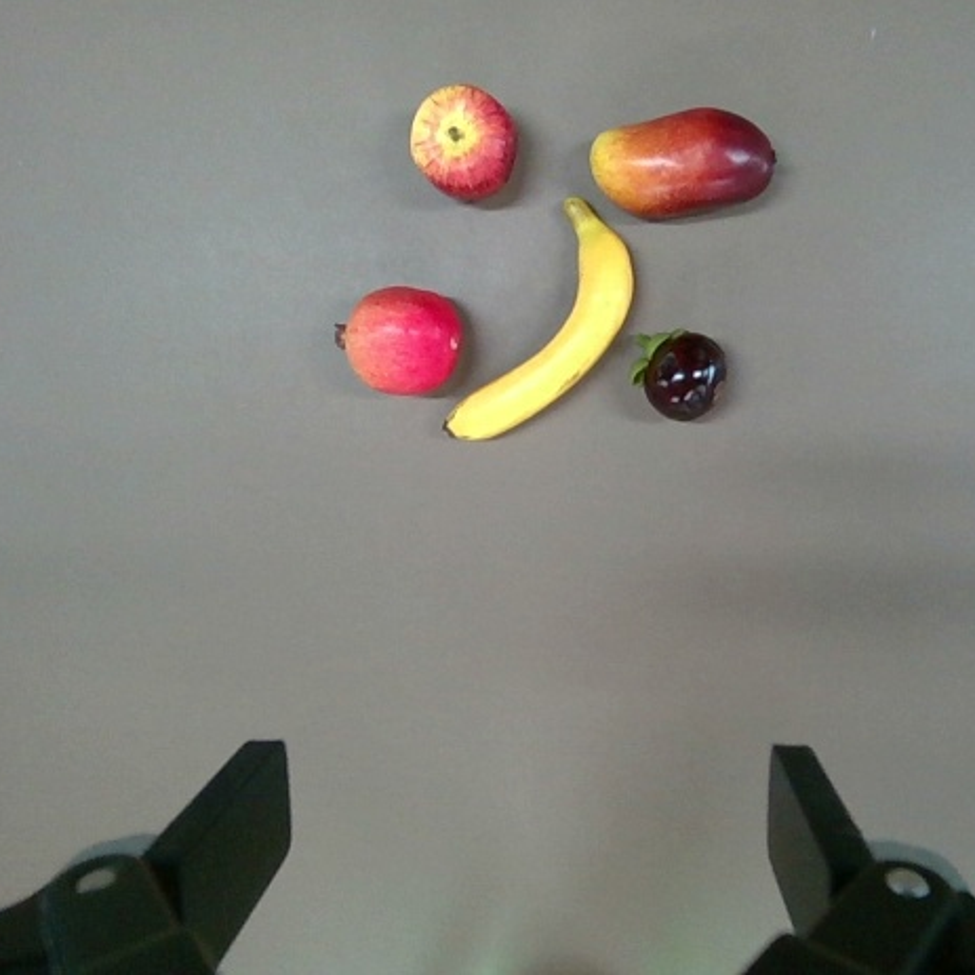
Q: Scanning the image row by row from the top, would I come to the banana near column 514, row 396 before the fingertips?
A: yes
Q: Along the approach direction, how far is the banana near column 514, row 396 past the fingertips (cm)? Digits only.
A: 42.1
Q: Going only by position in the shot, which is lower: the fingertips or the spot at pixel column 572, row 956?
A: the spot at pixel column 572, row 956
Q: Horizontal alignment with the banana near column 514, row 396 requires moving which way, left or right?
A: left
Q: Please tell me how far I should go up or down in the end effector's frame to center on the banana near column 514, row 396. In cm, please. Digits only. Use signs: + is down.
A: -8.3
